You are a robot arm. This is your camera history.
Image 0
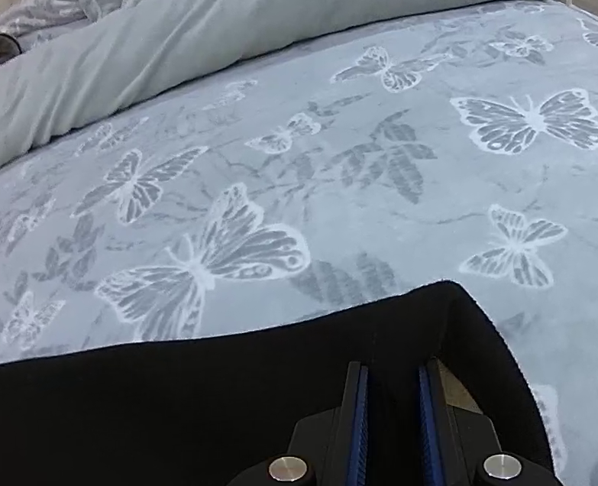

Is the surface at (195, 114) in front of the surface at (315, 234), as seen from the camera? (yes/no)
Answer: no
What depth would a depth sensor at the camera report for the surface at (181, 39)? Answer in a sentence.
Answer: The estimated depth of the surface at (181, 39) from the camera is 619mm.
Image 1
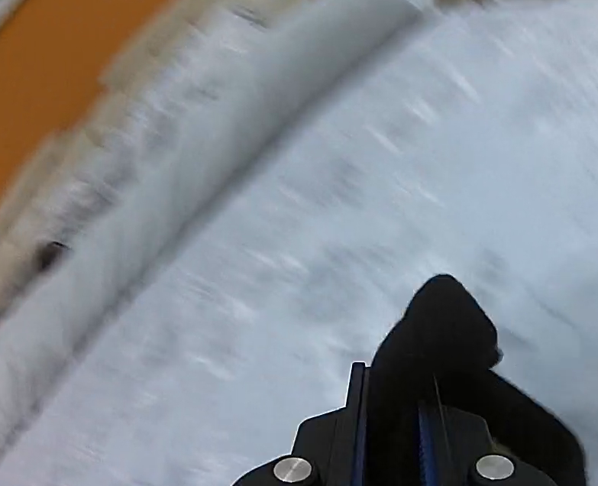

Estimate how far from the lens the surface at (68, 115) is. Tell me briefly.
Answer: The surface at (68, 115) lies at roughly 1865mm from the camera.
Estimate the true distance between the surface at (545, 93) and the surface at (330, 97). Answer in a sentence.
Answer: The surface at (330, 97) lies at a distance from the surface at (545, 93) of about 502mm.
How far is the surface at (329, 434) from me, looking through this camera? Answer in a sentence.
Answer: In camera coordinates, the surface at (329, 434) has a depth of 94mm.
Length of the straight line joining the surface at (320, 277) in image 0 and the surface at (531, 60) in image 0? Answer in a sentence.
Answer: The real-world distance between the surface at (320, 277) in image 0 and the surface at (531, 60) in image 0 is approximately 345mm.
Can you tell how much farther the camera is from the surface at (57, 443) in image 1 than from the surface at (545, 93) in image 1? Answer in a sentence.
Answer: The offset in depth of the surface at (57, 443) in image 1 relative to the surface at (545, 93) in image 1 is 325mm.
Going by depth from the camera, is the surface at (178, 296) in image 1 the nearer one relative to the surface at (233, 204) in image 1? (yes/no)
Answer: yes
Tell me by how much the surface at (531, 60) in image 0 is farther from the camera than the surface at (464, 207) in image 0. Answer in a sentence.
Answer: The offset in depth of the surface at (531, 60) in image 0 relative to the surface at (464, 207) in image 0 is 138mm.
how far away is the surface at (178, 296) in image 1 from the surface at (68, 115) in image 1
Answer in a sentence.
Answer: As the crow flies, the surface at (68, 115) in image 1 to the surface at (178, 296) in image 1 is 1608mm.
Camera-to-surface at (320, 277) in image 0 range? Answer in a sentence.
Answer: The distance from the camera to the surface at (320, 277) in image 0 comes out to 287mm.
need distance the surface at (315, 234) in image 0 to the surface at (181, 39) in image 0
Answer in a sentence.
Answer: Taking depth into account, the surface at (315, 234) in image 0 and the surface at (181, 39) in image 0 are 452mm apart.
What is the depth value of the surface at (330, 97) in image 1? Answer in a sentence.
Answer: Relative to the camera, the surface at (330, 97) in image 1 sits at a depth of 812mm.
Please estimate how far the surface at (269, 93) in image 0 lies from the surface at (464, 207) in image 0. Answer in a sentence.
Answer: Measured point to point, the surface at (269, 93) in image 0 and the surface at (464, 207) in image 0 are 320mm apart.
